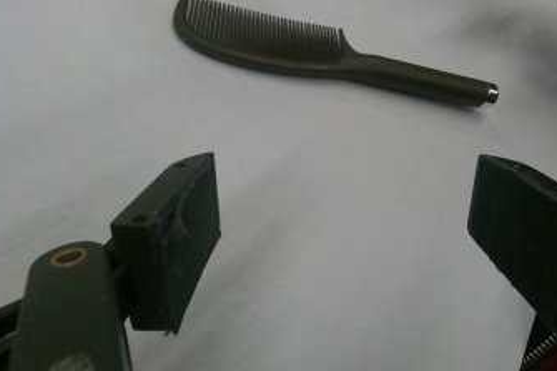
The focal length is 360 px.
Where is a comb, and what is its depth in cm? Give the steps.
Pixel: (321, 50)
Opposite edges: (174, 20), (497, 97)
Size in pixels = sqrt((497 - 174)^2 + (97 - 20)^2) = 332 px
Physical size: about 21.7 cm
Distance from the camera = focal length * physical size / size in pixels = 360 * 21.7 / 332 = 23.5 cm
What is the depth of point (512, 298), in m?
0.194
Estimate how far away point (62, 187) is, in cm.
13.8
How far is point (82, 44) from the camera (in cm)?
17.5
